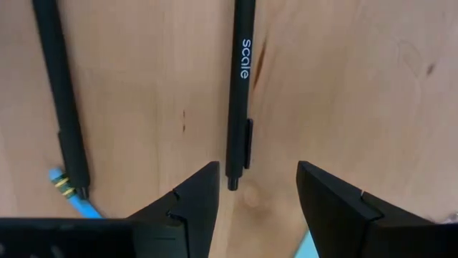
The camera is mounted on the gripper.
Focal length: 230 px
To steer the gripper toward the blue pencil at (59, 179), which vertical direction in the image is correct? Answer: Down.
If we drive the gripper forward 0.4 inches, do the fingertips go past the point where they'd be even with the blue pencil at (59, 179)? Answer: No.
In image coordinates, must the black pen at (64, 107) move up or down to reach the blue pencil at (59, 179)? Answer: Down.
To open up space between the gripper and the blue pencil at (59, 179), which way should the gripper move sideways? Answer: Right.
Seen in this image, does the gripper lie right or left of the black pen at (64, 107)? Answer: Right.
